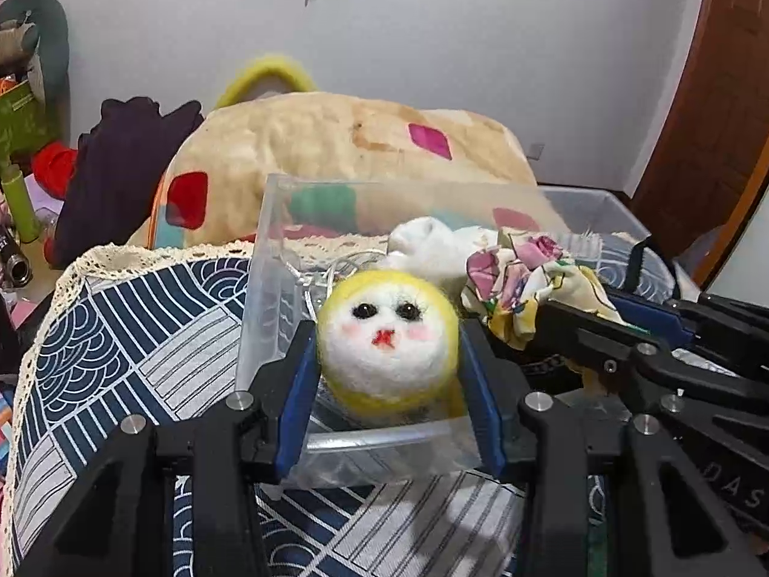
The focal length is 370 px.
**Is the round yellow-and-white felt face toy's width under 8 centimetres? Write 1 for yes and 0 for no.**
1

**please estimate depth for the floral cloth
(in cm)**
Approximately 13.4 centimetres.

**Could you tell me how far apart the round yellow-and-white felt face toy near 385,327 and the floral cloth near 526,270 really are? (in cm)**
About 6.4 centimetres, straight-line.

